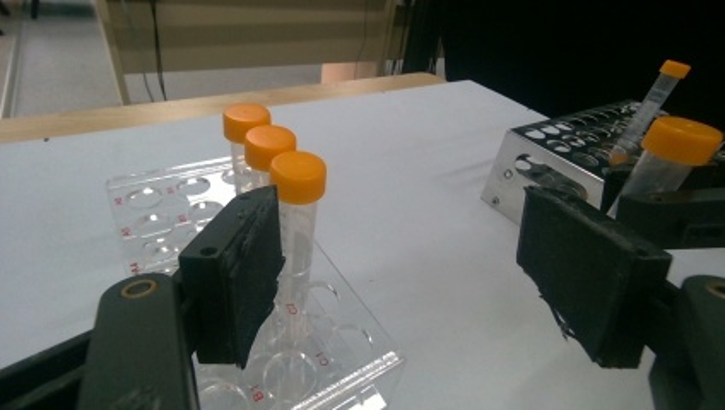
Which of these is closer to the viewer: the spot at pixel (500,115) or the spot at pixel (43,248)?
The spot at pixel (43,248).
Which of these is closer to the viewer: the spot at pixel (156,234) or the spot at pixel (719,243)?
The spot at pixel (719,243).
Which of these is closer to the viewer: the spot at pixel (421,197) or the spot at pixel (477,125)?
The spot at pixel (421,197).
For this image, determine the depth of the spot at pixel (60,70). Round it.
212 centimetres.
